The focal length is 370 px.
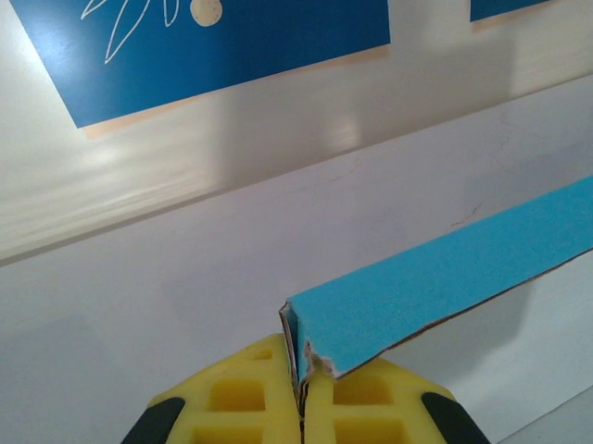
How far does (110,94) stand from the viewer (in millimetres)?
428

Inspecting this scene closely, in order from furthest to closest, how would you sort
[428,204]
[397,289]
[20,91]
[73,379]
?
[20,91]
[428,204]
[73,379]
[397,289]

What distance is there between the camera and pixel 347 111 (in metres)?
0.517

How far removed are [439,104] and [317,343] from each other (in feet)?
1.849

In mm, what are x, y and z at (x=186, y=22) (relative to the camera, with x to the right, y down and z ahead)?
(-127, -230, 416)

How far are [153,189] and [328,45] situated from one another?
0.981ft

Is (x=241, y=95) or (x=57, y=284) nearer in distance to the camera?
(x=57, y=284)

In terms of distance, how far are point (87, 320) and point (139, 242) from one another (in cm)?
12.0

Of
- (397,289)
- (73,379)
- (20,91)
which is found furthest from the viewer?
(20,91)

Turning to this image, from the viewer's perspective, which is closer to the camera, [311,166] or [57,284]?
[57,284]

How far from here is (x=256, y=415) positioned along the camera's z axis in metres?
0.058

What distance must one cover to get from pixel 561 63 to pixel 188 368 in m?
0.702

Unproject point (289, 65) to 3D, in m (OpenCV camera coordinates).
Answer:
(-0.010, -0.202, 0.468)

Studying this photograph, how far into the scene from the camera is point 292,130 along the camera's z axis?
50.7 cm

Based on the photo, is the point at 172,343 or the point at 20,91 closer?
the point at 172,343

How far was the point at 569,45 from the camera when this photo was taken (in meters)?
0.574

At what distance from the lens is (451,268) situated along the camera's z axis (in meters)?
0.081

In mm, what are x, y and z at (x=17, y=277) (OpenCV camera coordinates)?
(-323, 64, 416)

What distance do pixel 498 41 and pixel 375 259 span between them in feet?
1.440

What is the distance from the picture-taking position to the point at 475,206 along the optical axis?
0.347 meters

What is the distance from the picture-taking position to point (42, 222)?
469mm

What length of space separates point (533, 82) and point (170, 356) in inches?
25.92

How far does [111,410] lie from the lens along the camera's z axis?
0.780 feet
